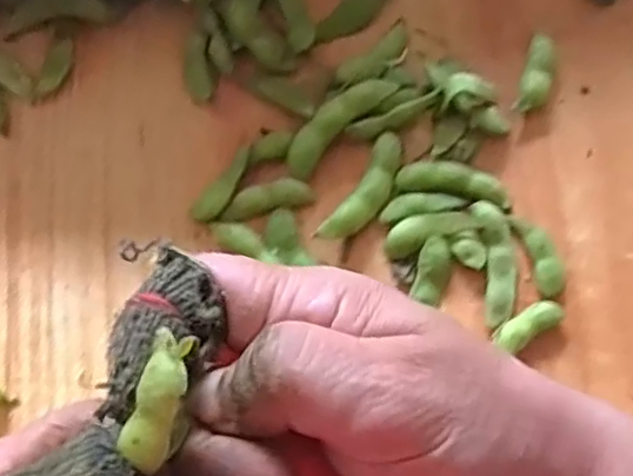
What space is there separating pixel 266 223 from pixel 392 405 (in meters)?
0.149

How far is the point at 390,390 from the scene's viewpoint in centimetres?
17.2

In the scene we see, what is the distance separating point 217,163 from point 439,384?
0.569 ft

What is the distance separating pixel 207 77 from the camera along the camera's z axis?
0.330 metres

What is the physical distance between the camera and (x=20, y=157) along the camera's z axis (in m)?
0.329

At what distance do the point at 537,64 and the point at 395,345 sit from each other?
186 millimetres

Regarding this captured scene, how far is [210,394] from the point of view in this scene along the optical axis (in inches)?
7.27

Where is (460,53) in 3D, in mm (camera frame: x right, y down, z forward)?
(63, -80, 325)

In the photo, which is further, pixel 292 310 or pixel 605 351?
pixel 605 351

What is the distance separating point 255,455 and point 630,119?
226mm

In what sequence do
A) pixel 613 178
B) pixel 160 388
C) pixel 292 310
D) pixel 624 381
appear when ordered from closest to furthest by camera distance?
1. pixel 160 388
2. pixel 292 310
3. pixel 624 381
4. pixel 613 178

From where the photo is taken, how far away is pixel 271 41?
1.068 ft

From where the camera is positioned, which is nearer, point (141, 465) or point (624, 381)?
point (141, 465)

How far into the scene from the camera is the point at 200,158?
32.2 cm

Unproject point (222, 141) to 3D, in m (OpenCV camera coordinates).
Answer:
(-0.039, -0.040, 0.324)

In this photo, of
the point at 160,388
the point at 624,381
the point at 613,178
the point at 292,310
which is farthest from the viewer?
the point at 613,178

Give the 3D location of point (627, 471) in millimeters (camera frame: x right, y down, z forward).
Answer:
(84, 63, 193)

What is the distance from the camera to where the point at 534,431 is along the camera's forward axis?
0.185m

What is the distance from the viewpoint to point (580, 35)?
0.326 meters

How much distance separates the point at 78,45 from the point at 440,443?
0.253 m

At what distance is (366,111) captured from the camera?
31.0 centimetres

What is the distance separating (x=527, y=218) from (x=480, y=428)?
0.479 ft

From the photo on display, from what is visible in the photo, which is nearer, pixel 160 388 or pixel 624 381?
pixel 160 388
